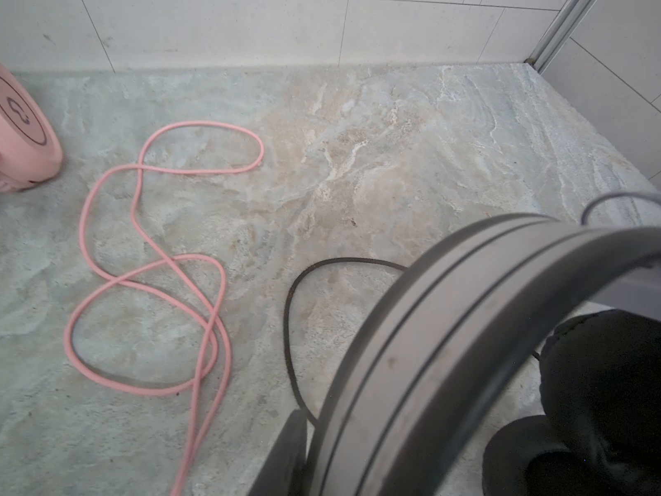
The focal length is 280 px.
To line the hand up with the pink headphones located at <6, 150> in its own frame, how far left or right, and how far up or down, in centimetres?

It's 24.4 centimetres left and 6.6 centimetres up in the gripper's frame.

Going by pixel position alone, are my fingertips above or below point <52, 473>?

The fingertips appear above point <52, 473> in the camera image.

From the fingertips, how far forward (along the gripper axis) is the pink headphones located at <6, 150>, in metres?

It's 0.165 metres.

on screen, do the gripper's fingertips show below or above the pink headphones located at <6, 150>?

In the 2D image, the gripper's fingertips are below the pink headphones located at <6, 150>.

